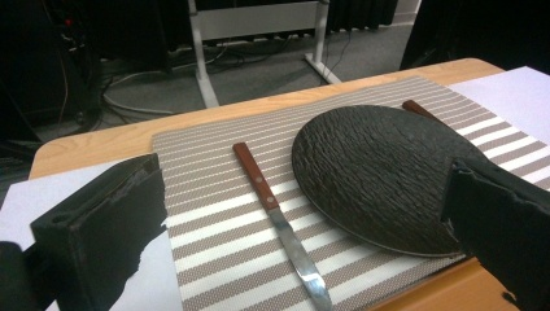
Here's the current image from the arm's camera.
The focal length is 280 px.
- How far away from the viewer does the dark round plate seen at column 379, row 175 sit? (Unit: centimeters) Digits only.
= 29.4
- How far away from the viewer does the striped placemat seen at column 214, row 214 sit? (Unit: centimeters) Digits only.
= 26.4
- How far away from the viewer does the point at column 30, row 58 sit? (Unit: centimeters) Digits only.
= 105.7
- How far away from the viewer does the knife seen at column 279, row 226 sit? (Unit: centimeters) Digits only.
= 25.0
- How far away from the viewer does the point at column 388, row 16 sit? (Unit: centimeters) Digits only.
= 241.8
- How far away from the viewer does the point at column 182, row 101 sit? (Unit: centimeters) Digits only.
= 158.8
